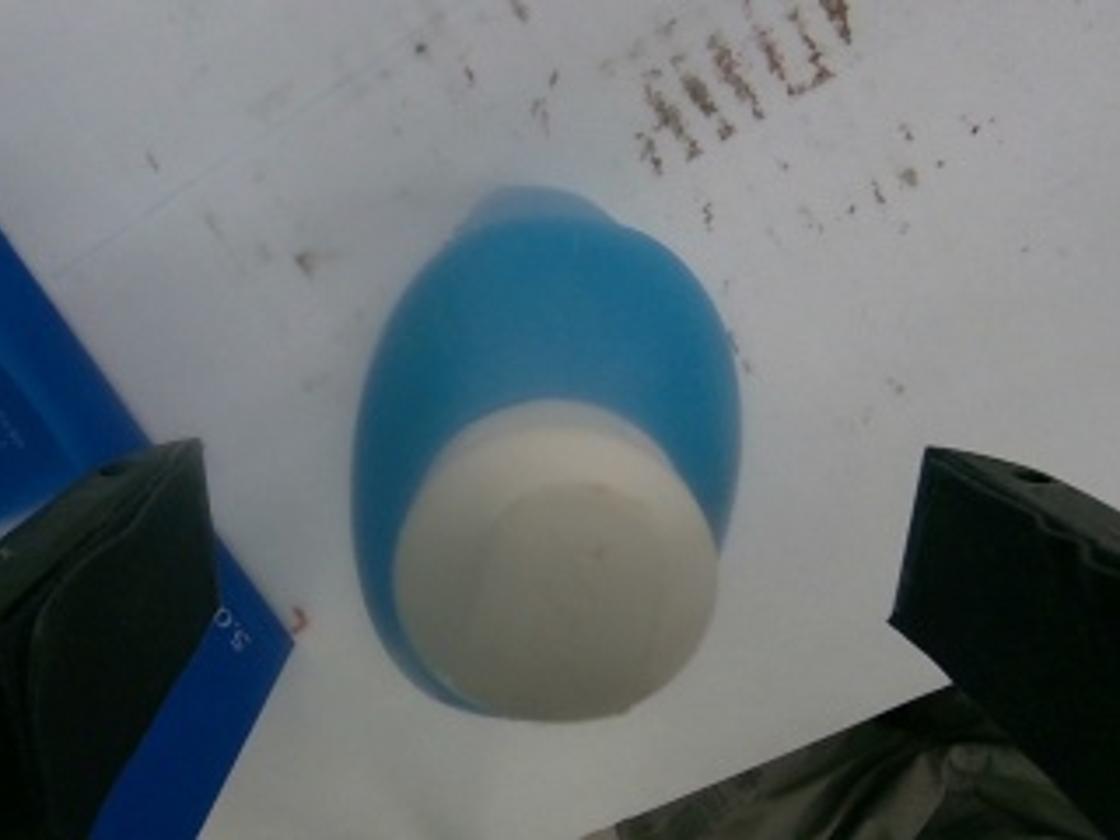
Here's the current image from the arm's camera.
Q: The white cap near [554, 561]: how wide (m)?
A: approximately 0.031 metres
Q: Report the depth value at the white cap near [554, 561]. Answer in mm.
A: approximately 69 millimetres
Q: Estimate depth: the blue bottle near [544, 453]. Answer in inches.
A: approximately 2.8 inches
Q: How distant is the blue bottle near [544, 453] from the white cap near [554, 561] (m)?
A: approximately 0.010 metres
